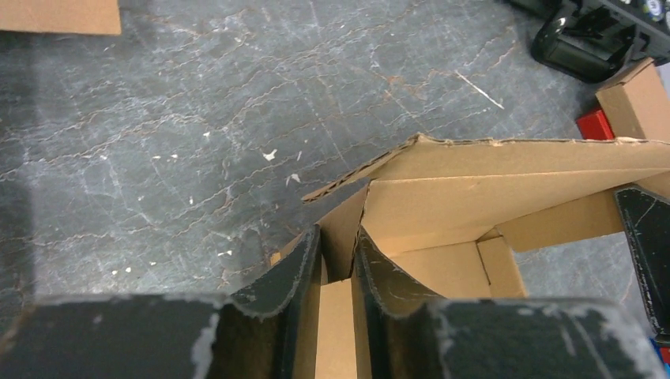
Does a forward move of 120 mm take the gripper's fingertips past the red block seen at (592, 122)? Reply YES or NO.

NO.

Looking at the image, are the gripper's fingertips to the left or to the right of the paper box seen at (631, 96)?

Left.

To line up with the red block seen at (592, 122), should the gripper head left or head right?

Right.

